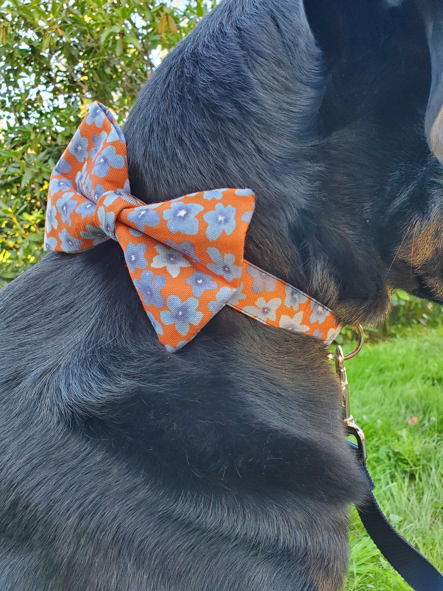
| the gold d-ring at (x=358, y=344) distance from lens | 43 cm |
